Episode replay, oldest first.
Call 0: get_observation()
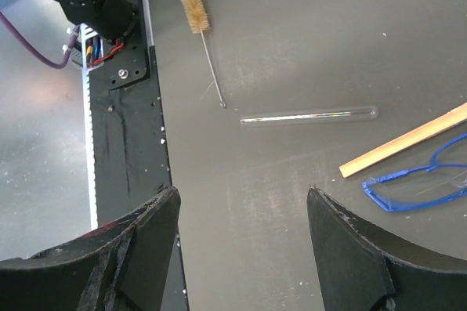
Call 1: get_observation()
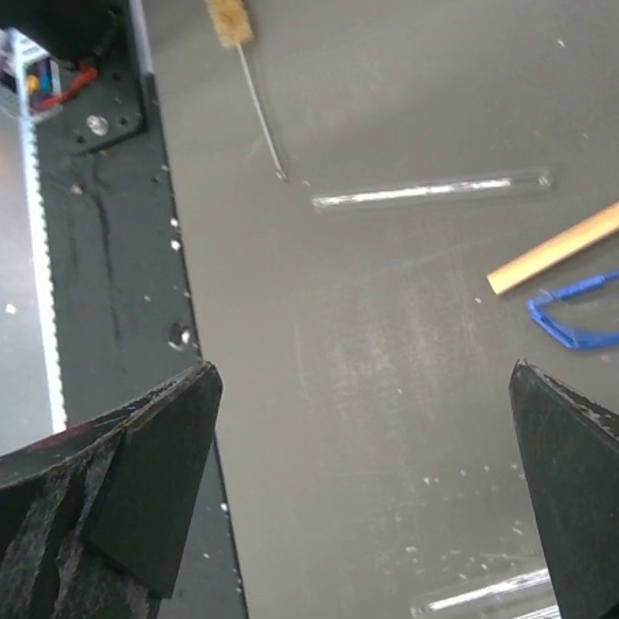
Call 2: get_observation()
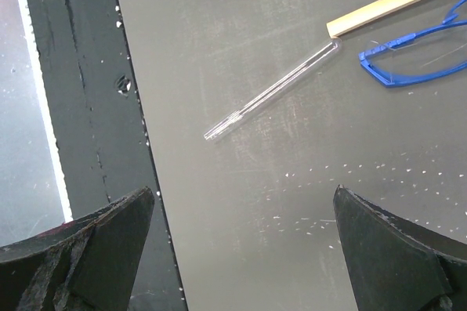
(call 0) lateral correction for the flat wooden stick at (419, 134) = right
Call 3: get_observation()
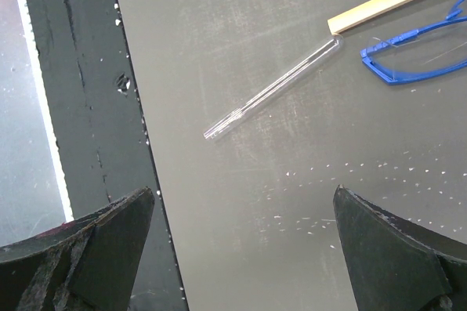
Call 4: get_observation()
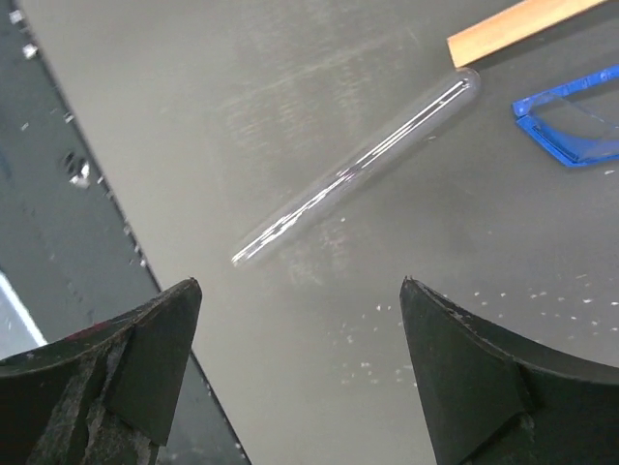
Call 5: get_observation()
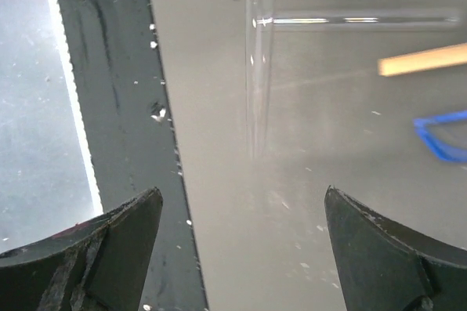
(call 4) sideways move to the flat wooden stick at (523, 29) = 9 centimetres right
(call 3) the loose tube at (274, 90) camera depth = 28 centimetres
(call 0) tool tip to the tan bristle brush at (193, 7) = 34 centimetres
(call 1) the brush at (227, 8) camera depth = 38 centimetres
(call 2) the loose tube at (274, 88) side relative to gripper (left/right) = right
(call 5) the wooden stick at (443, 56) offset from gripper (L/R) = 14 centimetres right
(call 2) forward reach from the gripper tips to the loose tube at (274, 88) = 15 centimetres
